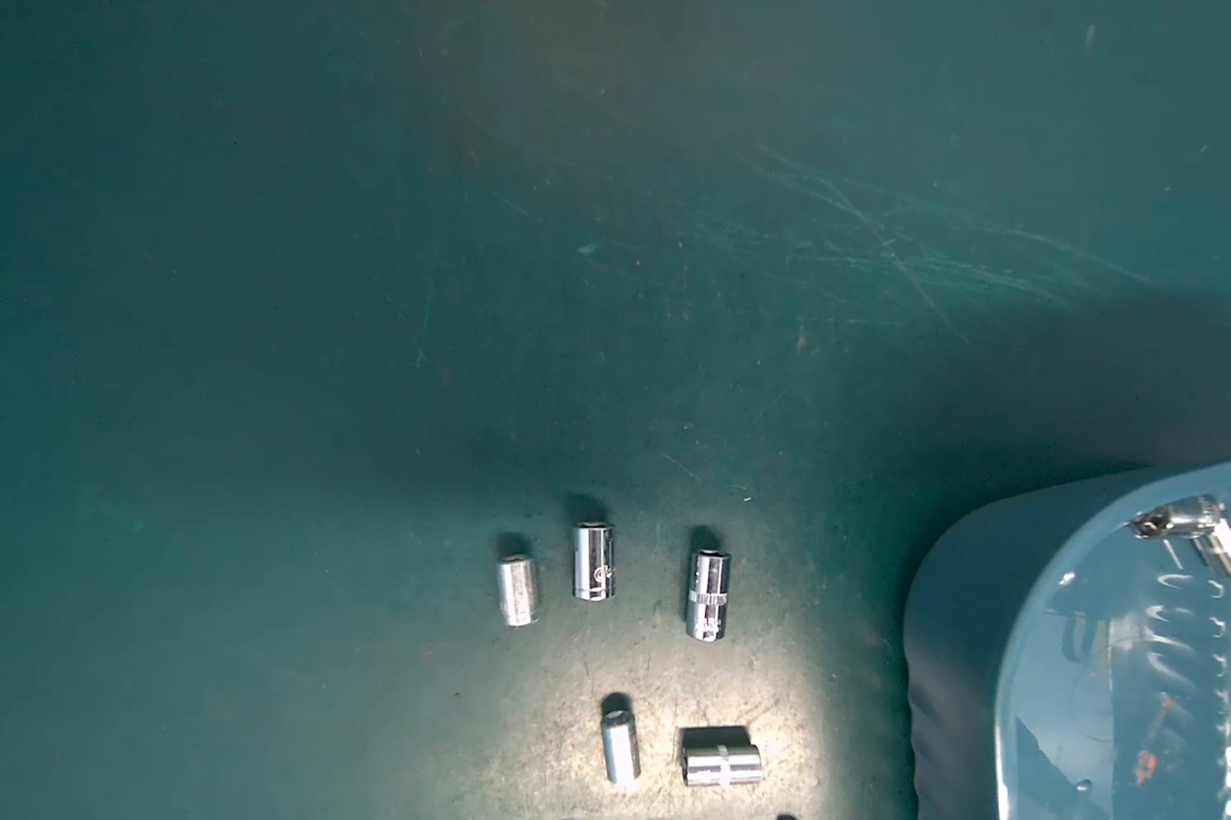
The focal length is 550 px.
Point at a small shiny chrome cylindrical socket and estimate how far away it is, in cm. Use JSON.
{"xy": [709, 563], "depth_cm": 17.0}
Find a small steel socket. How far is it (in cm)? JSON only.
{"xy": [517, 570], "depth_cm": 16.4}
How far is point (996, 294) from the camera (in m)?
0.182
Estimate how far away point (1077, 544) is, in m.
0.124
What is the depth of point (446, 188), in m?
0.156
